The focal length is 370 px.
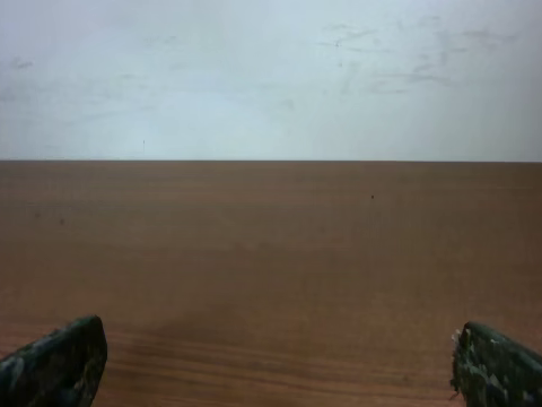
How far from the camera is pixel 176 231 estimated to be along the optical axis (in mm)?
465

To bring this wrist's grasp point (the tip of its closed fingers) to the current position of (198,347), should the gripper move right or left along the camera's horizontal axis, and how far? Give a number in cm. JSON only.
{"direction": "left", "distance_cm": 6.4}

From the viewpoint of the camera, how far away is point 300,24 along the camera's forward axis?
1.732ft

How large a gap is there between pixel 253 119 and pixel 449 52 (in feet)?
1.023

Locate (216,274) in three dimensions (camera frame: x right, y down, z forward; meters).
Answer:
(-0.057, 0.074, 0.388)

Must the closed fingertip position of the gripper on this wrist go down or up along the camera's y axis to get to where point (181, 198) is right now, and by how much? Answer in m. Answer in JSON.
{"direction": "up", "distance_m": 0.042}

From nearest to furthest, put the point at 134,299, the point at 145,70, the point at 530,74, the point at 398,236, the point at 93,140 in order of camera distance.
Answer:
the point at 134,299 < the point at 398,236 < the point at 530,74 < the point at 145,70 < the point at 93,140

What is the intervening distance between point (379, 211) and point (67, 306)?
0.367 m

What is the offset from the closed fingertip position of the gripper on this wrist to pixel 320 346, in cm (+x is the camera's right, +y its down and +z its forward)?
(3.7, 8.2, 20.2)

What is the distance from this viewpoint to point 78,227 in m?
0.491

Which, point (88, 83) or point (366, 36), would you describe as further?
point (88, 83)

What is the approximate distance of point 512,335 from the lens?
0.290 metres

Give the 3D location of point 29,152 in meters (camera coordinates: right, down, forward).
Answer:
(-0.464, -0.099, 0.719)

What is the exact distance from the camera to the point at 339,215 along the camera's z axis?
0.471 m

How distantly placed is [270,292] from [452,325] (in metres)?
0.164

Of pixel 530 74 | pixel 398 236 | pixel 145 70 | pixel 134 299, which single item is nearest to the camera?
pixel 134 299

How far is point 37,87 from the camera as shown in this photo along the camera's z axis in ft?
2.126

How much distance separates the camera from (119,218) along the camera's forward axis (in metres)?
0.504

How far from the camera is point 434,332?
0.299 m

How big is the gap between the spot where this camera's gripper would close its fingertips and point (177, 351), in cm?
24.2

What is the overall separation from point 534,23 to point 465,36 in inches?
3.44

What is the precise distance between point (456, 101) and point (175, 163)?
0.475 meters

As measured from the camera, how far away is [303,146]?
0.621 m

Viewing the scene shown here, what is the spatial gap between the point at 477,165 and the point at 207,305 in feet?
1.556

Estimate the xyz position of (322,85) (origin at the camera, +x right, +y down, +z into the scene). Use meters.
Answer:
(0.080, -0.183, 0.566)

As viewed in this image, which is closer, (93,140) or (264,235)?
(264,235)

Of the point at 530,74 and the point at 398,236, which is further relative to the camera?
the point at 530,74
